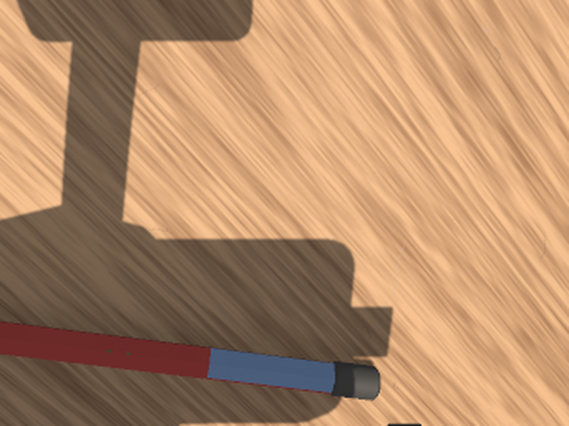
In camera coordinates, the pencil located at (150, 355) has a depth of 159 mm.
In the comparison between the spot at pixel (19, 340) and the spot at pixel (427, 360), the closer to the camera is the spot at pixel (19, 340).
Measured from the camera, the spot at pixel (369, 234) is 164 mm away.
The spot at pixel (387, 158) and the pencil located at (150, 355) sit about 81 mm from each other.
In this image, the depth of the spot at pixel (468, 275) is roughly 172 mm.
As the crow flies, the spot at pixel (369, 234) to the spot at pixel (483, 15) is 59 mm.
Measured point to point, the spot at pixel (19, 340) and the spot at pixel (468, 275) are 122 mm apart.
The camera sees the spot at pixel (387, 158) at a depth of 158 mm.
